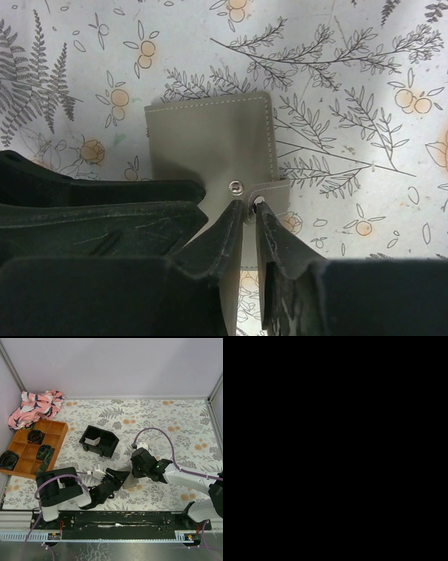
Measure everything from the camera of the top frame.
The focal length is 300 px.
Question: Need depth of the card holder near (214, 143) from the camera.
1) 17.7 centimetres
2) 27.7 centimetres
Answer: 1)

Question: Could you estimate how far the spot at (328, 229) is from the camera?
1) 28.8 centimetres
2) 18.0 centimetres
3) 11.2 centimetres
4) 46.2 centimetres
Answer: 2)

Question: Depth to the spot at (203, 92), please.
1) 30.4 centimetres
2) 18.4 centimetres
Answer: 2)

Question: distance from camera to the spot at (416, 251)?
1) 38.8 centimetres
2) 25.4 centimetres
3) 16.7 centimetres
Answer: 3)

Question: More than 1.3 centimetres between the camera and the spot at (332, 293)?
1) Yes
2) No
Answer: 1)

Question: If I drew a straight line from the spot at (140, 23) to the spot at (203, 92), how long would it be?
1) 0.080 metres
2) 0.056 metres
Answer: 2)

